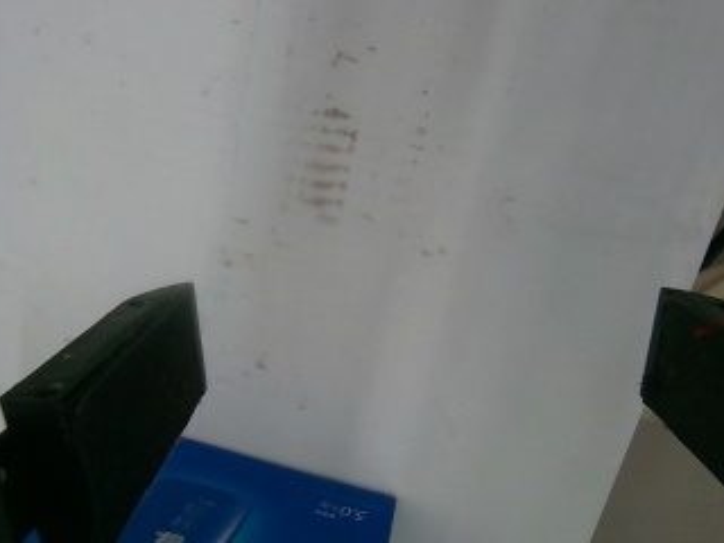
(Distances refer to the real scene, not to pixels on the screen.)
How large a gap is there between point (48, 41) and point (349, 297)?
259 mm

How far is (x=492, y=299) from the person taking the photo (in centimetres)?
31.6

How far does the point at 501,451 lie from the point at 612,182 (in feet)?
0.626

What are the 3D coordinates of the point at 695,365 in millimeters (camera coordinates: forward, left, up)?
(80, -55, -16)

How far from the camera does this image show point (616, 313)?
30.7cm

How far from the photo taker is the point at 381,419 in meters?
0.342

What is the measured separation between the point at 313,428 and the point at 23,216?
0.255 m

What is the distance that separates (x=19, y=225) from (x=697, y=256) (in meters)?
0.454

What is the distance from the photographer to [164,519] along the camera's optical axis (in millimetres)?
300

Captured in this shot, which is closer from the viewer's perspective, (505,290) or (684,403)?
(684,403)

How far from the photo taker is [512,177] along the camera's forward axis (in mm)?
300

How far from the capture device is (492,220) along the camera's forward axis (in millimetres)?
307

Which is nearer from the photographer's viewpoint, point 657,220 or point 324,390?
point 657,220

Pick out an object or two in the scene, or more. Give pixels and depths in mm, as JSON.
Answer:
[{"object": "blue box", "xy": [254, 510], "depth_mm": 320}]

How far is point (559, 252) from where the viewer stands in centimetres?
30.5

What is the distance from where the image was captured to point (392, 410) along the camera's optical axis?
0.339 meters

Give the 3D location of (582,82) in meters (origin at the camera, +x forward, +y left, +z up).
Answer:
(0.284, -0.129, 0.111)
